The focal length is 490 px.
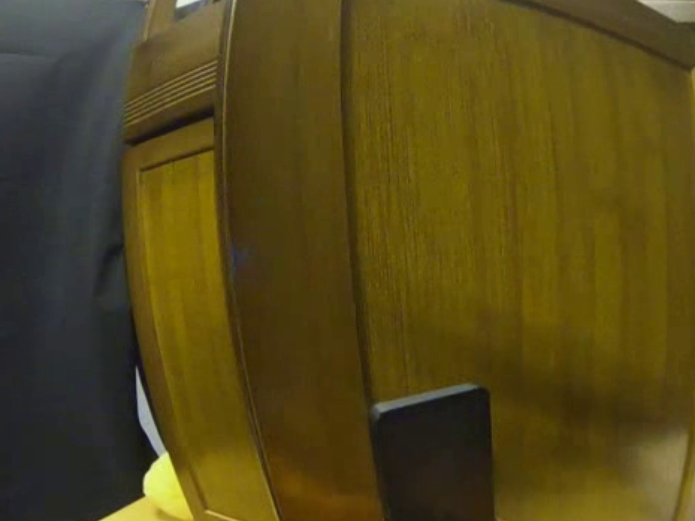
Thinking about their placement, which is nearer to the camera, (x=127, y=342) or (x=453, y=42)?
(x=453, y=42)

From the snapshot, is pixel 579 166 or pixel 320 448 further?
pixel 579 166

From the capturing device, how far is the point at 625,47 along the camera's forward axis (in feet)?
0.668

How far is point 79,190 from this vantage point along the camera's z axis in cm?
101.4

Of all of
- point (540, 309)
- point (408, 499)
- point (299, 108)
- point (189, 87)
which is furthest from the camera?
point (189, 87)

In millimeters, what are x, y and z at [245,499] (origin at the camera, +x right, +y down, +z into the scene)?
(-127, 291, 466)

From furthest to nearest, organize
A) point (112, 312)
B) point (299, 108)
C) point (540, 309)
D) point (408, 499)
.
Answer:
point (112, 312), point (540, 309), point (299, 108), point (408, 499)

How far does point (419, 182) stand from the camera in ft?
0.544

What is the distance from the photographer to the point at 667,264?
0.215m

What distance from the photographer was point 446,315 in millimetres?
169

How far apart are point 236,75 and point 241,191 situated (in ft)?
0.139

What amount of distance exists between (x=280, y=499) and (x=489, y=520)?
0.070 m

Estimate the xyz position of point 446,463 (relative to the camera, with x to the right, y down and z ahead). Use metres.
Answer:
(0.024, 0.059, 0.111)

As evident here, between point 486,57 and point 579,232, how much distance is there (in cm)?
9.5

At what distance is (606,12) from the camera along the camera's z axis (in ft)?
0.642

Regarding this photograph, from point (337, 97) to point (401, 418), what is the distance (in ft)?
0.377

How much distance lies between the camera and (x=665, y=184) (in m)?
0.214

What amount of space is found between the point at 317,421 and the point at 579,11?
0.784ft

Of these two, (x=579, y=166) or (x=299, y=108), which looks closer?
(x=299, y=108)

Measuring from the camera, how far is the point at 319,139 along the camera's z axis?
15.0 centimetres

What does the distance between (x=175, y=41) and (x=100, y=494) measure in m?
1.079

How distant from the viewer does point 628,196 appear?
0.205 meters

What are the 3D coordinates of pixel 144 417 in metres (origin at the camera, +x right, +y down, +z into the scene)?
(-0.500, 0.390, 1.013)
